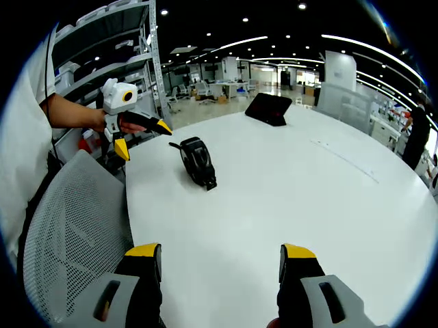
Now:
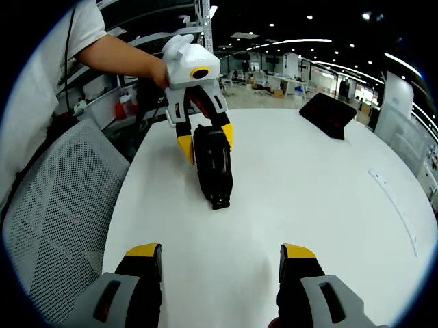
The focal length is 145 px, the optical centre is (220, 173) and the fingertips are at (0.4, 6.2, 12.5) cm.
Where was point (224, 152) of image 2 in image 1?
[205, 151]
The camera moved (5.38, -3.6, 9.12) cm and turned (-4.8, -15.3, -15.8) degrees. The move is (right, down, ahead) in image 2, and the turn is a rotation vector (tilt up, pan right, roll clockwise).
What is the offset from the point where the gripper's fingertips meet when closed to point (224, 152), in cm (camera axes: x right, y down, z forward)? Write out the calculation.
In image 1: (205, 151)
Lens distortion: small
Corrected for the turn = (205, 151) rotated by (4.8, 15.3, 15.8) degrees = (252, 140)
Shift in x = 252 − 224 = 28 px
Pixels from centre = 252 − 220 = 32 px
Depth = (focal length × move right − pixels from centre × move ahead) / shift = (145 × 5.38 − 32 × 9.12) / 28 = (780.1 − 291.84) / 28 = 488.26 / 28 = 17.4 cm
Right of the camera = (x − centre x) × depth / focal length = (224 − 220) × 17.4 / 145 = 0.5 cm
Down from the camera = (y − centre y) × depth / focal length = (152 − 173) × 17.4 / 145 = -2.5 cm
Offset = (right, down, depth) − fingertips = (0.5, -2.5, 17.4) − (0.4, 6.2, 12.5) = (0.1, -8.7, 4.9) cm
Is that point where the fingertips would close? no
